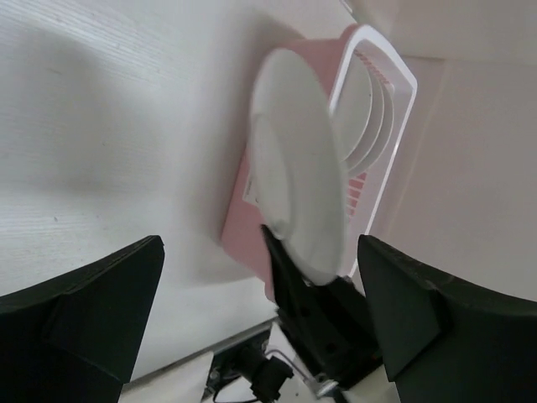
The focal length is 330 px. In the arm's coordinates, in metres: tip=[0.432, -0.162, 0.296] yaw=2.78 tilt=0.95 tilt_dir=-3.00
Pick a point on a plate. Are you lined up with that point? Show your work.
Plate: at (351, 117)
Spot straight below the gripper: (36, 137)
Gap right in the picture ~ 0.295 m
Gap up in the picture ~ -0.012 m (measured parallel to the ground, though from here the point appears above the landing spot)
Picture right, in the arm's axes = (cos(yaw), sin(yaw)) = (cos(2.78), sin(2.78)) = (-0.935, 0.354)
Picture up, in the arm's axes = (-sin(yaw), cos(yaw)) = (-0.354, -0.935)
Move = gap right * picture right + gap up * picture up = 0.295 * (-0.935, 0.354) + (-0.012) * (-0.354, -0.935) = (-0.272, 0.116) m
Goal = tip + move = (0.432, -0.162) + (-0.272, 0.116) = (0.160, -0.046) m
Length of the move = sqrt((-0.272)**2 + 0.116**2) = 0.296 m
Lined up (within 0.02 m)? 0.296 >= 0.02, so no
